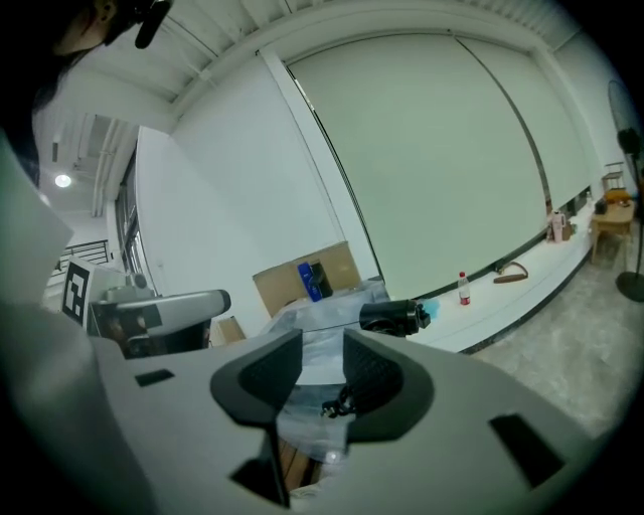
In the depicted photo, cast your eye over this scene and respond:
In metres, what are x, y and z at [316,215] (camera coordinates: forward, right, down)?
(0.735, -0.027, -0.195)

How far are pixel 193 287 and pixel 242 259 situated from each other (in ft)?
2.176

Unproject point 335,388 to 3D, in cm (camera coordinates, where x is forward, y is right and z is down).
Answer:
(22.0, 2.5, 24.0)

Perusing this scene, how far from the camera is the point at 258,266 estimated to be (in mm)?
855

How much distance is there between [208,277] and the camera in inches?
38.53

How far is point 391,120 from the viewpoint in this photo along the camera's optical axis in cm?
70.9

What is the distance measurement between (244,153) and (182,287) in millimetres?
1265

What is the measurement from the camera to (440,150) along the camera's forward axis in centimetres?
68.4

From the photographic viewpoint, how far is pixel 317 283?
58.2cm

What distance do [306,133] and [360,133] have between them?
0.357 m

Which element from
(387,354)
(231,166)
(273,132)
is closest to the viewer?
(387,354)

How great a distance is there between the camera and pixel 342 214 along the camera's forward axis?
0.687 meters

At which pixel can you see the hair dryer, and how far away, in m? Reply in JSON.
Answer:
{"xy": [393, 318], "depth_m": 0.270}

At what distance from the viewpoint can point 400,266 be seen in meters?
0.865

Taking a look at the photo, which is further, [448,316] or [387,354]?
[448,316]

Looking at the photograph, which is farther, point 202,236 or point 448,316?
point 202,236

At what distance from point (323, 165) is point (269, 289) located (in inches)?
28.69

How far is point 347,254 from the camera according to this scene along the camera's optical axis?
698 mm
